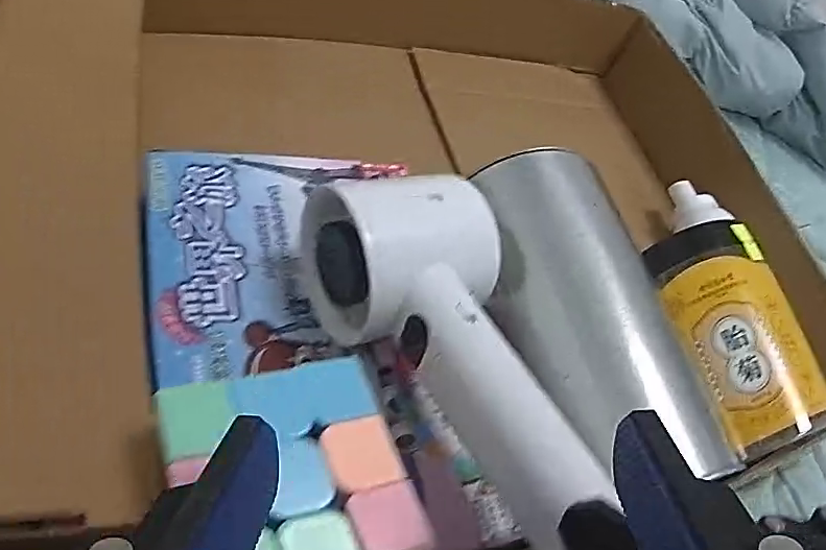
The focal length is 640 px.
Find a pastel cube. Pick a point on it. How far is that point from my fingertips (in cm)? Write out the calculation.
Where the fingertips would meet: at (443, 419), depth ≈ 13.1 cm
Pastel cube: at (359, 450), depth ≈ 15.3 cm
Ahead = object depth - fingertip depth = 15.3 - 13.1 = 2.2 cm
Right of the fingertips ≈ -2.1 cm
Down from the fingertips ≈ 1.4 cm
Straight-line distance = √(ahead² + right² + down²) = √(2.2² + (-2.1)² + 1.4²) = 3.3 cm
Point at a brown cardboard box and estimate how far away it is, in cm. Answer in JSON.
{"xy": [116, 40], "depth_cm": 24.9}
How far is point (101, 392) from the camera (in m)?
0.160
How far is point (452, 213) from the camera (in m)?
0.227
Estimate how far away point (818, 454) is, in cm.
34.0
